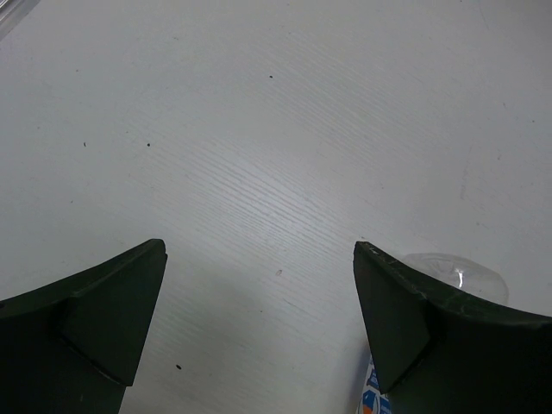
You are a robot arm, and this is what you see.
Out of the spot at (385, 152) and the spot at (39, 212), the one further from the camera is the spot at (385, 152).
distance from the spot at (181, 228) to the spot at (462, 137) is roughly 0.268 meters
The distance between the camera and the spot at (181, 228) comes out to 0.242 meters.
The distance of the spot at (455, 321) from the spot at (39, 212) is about 0.247 meters.
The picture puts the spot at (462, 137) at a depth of 0.316 meters.
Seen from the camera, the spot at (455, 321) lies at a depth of 0.067 meters.
